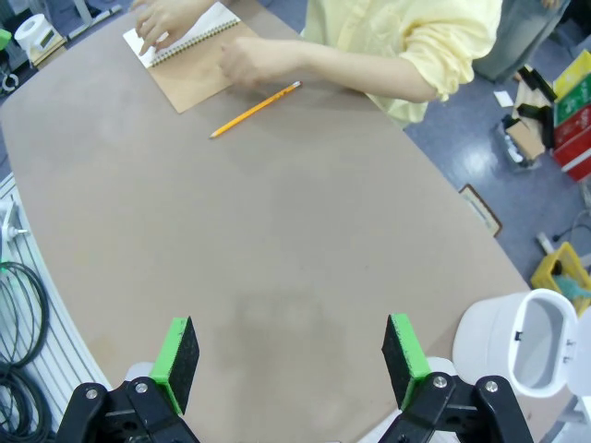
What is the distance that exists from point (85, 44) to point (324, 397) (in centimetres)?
80.2

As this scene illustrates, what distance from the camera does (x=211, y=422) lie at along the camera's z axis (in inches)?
15.03

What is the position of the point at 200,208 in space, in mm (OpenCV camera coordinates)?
(-134, -31, 461)

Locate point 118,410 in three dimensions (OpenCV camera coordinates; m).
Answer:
(-0.053, 0.054, 0.080)

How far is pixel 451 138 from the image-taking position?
162.9cm

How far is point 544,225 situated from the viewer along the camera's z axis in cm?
154.6

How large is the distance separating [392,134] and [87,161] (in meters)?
0.51

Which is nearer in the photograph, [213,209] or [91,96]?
[213,209]

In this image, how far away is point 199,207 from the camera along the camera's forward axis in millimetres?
462

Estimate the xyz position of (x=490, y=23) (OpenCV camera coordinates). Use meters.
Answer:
(0.324, -0.344, 0.415)

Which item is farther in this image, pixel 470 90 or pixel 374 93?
pixel 470 90

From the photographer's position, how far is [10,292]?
51.9cm

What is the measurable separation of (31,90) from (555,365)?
1.03 metres

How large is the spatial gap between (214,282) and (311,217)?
6.33 inches

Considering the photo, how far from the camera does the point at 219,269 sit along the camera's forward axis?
1.443 feet

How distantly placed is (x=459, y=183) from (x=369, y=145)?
127.1 cm

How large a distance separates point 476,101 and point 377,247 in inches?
70.67

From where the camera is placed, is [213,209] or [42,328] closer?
[213,209]

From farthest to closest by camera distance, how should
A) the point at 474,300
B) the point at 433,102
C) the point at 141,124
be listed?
the point at 433,102 → the point at 141,124 → the point at 474,300

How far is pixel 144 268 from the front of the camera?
0.43 meters

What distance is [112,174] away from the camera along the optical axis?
46.5 centimetres

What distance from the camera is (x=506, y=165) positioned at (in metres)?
1.62

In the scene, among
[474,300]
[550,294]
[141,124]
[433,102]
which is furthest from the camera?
[433,102]
